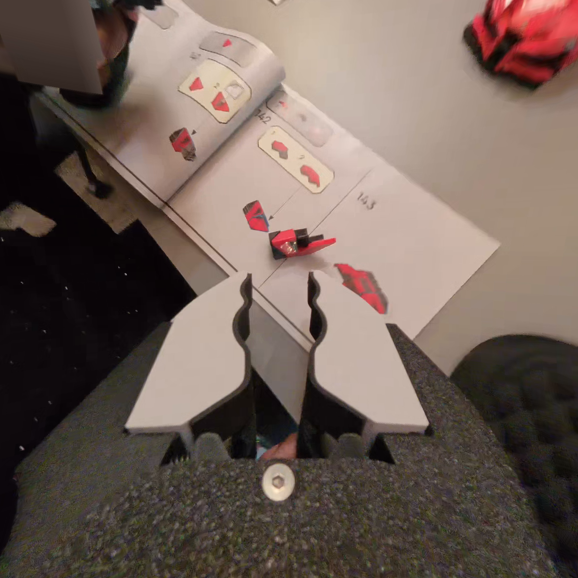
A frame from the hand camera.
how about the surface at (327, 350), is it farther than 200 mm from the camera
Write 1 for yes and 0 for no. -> 0
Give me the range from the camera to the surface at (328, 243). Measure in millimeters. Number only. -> 166
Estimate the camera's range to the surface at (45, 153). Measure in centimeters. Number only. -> 23.4
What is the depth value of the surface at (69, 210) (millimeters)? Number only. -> 215
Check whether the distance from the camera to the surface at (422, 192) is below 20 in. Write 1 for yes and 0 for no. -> 1
